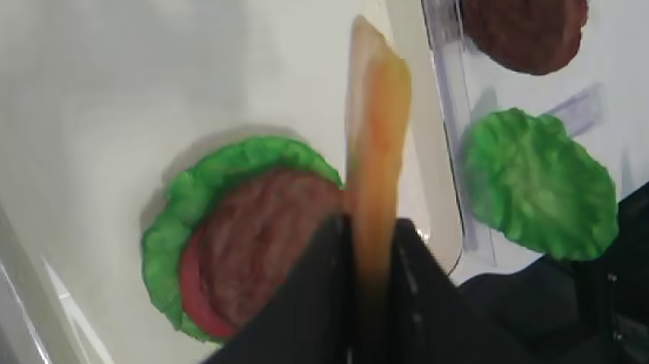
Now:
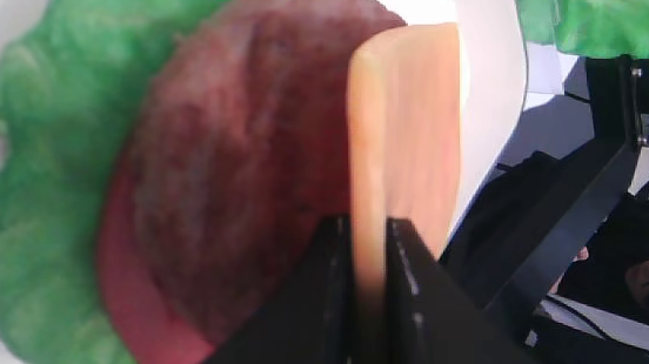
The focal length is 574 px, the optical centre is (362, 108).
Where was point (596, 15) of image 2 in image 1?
[528, 221]
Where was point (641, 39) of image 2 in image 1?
[555, 245]
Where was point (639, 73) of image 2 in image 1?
[613, 279]
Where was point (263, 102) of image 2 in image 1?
[268, 216]
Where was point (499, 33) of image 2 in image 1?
[448, 215]
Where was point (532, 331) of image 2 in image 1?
out of view
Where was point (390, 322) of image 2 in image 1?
on the gripper
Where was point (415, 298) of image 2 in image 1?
on the gripper
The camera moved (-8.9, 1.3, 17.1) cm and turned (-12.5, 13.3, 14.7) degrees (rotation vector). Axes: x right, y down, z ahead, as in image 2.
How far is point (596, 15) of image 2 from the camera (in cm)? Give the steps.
In image 1: (528, 221)
Lens distortion: small
With the camera's turn undone = (528, 221) rotated by (12.5, -13.3, -14.7) degrees = (396, 66)
Parallax in x = 396 − 596 = -200 px
Pixels from centre = 396 − 362 = 34 px
Depth = (focal length × move right − pixels from centre × move ahead) / parallax = (574 × (-8.9) − 34 × 17.1) / (-200) = (-5108.6 − 581.4) / (-200) = -5690 / (-200) = 28.4 cm
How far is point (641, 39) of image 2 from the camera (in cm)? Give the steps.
In image 1: (555, 245)
Lens distortion: small
With the camera's turn undone = (555, 245) rotated by (12.5, -13.3, -14.7) degrees = (424, 81)
Parallax in x = 424 − 641 = -217 px
Pixels from centre = 424 − 362 = 62 px
Depth = (focal length × move right − pixels from centre × move ahead) / parallax = (574 × (-8.9) − 62 × 17.1) / (-217) = (-5108.6 − 1060.2) / (-217) = -6168.8 / (-217) = 28.4 cm
